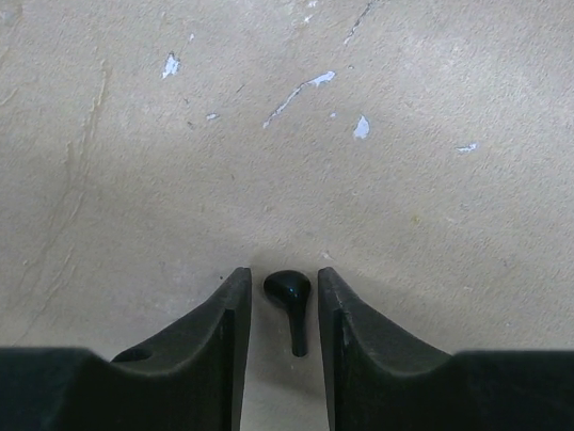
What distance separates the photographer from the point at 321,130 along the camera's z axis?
0.487 feet

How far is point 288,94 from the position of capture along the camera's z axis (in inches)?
5.84

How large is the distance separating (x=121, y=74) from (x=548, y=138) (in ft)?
0.497

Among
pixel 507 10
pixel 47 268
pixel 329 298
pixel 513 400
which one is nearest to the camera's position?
pixel 513 400

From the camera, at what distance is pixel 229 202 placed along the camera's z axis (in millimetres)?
153

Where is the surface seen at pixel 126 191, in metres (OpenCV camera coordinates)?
(-0.060, -0.009, 0.156)

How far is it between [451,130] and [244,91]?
0.240 ft

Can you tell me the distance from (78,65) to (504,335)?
0.600 ft

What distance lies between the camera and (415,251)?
0.149m

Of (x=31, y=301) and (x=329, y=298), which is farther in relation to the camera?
(x=31, y=301)

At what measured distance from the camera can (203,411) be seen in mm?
66

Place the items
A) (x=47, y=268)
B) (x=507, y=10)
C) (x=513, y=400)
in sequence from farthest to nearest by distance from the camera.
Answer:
(x=47, y=268) → (x=507, y=10) → (x=513, y=400)

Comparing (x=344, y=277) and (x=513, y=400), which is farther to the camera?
(x=344, y=277)

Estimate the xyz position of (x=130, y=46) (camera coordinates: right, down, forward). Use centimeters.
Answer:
(-5.6, -6.0, 15.1)

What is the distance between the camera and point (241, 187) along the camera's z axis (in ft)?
0.499

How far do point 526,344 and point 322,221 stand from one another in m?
0.086

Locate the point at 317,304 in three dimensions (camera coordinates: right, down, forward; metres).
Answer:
(0.011, 0.033, 0.153)

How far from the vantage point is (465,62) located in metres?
0.143

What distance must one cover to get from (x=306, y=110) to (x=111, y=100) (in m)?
0.071

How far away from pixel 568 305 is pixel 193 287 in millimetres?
135

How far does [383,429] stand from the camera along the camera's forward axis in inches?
2.26

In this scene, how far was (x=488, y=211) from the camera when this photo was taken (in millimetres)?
146
